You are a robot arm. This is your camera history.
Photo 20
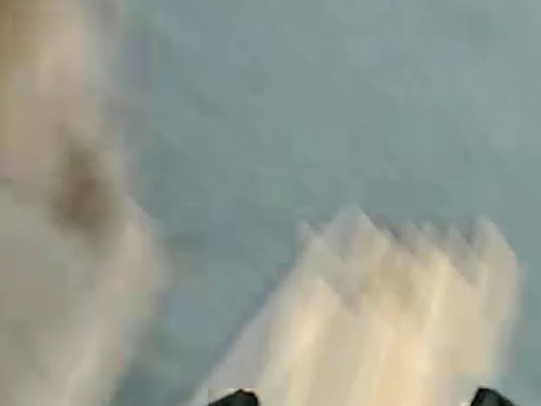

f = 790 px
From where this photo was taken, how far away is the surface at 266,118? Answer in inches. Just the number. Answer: 14.1
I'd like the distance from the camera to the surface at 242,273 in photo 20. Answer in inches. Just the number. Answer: 12.8
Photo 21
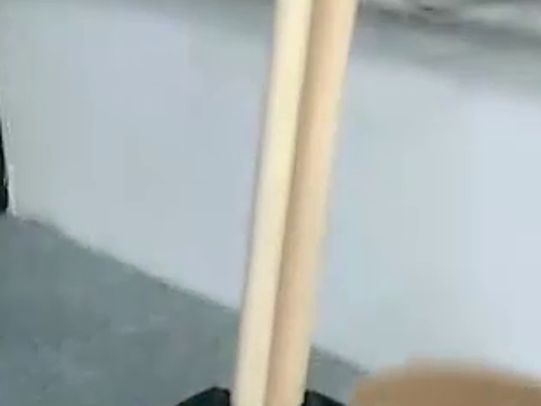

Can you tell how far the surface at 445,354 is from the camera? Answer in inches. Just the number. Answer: 18.7
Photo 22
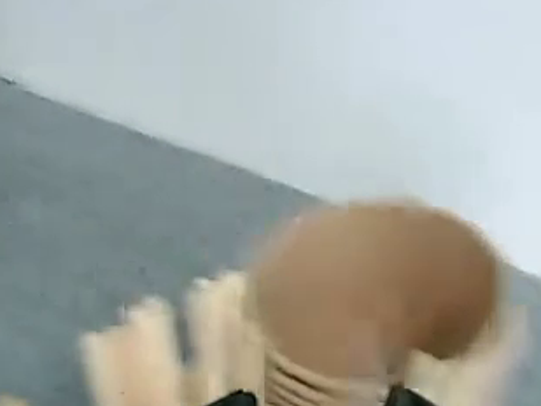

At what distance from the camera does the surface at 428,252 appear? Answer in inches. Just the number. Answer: 9.4
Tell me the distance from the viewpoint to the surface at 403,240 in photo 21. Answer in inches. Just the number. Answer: 18.6
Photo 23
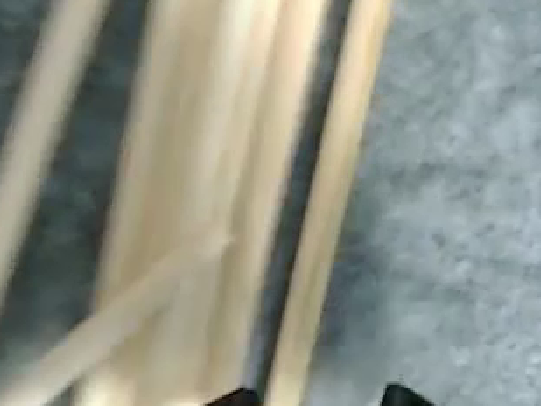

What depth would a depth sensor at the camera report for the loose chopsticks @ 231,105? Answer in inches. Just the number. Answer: 4.9
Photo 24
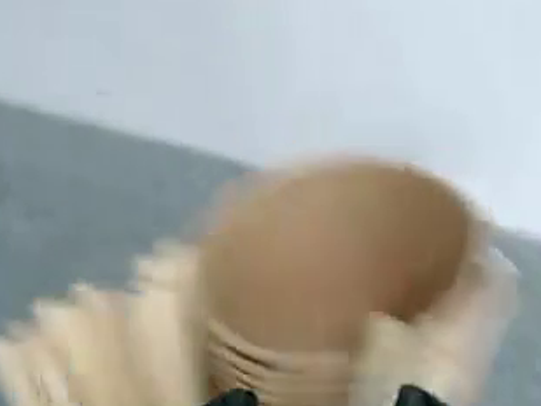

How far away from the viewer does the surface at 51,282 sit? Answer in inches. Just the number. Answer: 17.7
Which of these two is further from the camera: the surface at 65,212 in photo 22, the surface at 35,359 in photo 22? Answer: surface at 65,212 in photo 22
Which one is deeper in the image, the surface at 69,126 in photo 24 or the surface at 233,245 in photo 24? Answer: surface at 69,126 in photo 24
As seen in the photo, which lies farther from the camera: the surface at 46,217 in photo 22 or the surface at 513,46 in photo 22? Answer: surface at 46,217 in photo 22
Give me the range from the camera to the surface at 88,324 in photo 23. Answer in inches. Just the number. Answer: 5.2
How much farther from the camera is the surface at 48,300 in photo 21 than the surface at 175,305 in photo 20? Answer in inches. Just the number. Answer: 9.3
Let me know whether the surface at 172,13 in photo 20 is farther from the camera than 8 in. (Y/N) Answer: Y
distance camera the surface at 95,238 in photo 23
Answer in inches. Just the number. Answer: 5.1
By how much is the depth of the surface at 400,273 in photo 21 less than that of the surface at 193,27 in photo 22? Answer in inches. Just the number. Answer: 3.3
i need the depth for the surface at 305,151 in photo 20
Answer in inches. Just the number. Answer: 13.9
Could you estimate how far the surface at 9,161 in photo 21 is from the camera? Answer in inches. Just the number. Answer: 28.2
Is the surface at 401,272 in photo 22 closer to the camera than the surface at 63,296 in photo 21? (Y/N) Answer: Y
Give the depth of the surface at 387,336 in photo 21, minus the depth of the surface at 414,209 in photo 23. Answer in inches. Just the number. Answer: 14.7
